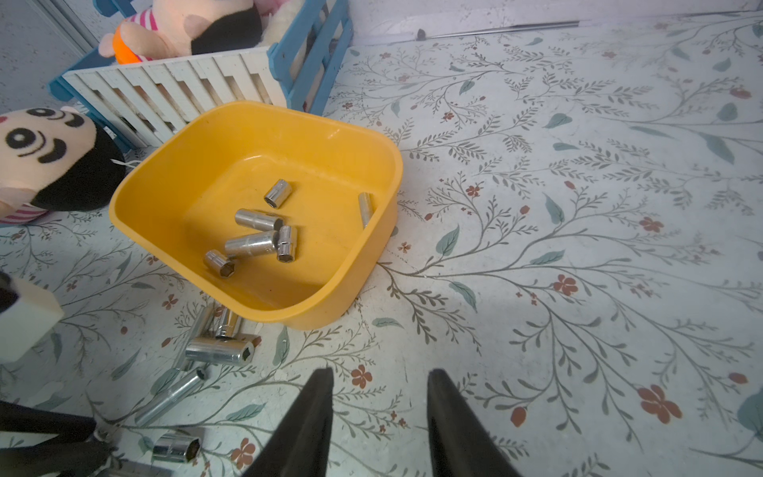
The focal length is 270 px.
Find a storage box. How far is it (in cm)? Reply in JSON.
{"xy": [329, 289], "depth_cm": 15.7}
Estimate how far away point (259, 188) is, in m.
0.304
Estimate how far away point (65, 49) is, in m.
0.567
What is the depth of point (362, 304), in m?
0.219
